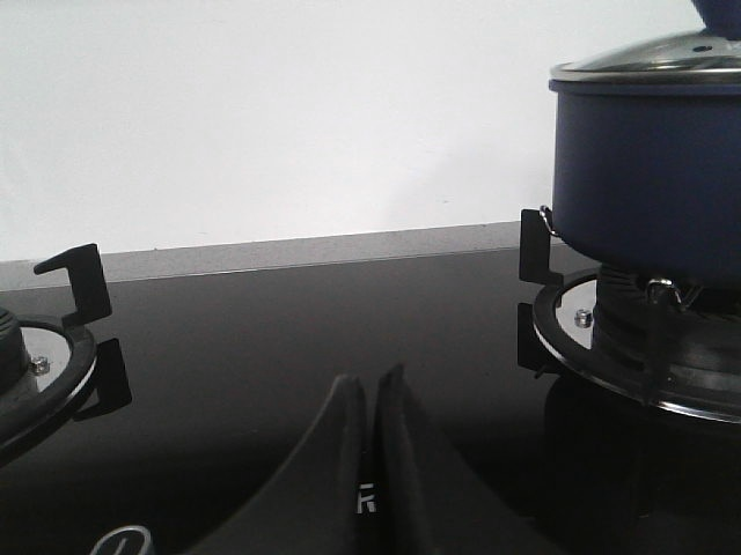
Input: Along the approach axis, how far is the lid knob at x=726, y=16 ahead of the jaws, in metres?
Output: Around 0.189m to go.
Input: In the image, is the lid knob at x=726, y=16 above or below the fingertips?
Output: In the image, the lid knob at x=726, y=16 is above the fingertips.
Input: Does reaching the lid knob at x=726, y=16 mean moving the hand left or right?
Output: right
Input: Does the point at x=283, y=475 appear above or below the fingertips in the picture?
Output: In the picture, the point at x=283, y=475 is below the fingertips.
